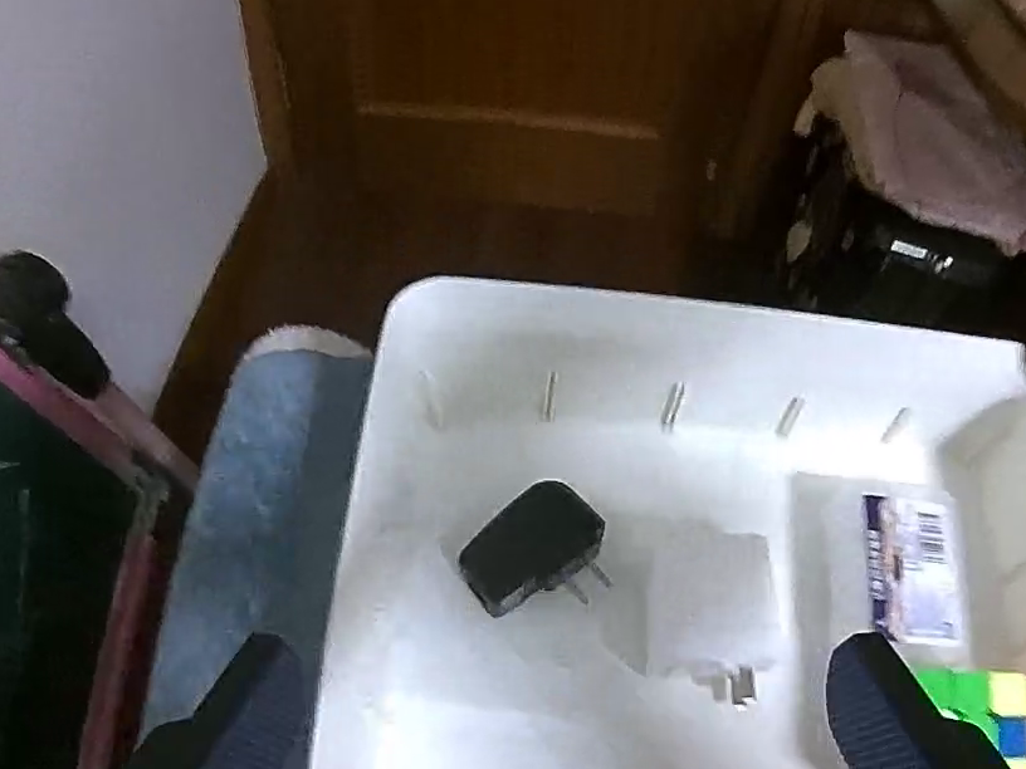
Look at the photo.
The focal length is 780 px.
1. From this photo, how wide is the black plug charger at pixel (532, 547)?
roughly 1.6 inches
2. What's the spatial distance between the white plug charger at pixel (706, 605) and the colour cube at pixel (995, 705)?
It comes to 5.0 inches.
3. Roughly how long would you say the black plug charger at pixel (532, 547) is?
close to 2.5 inches
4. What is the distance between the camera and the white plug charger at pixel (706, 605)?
Roughly 11.8 inches from the viewpoint.
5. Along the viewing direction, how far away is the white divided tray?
The camera is 12.1 inches from the white divided tray.
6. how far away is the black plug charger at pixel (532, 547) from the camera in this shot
Looks like 12.2 inches.
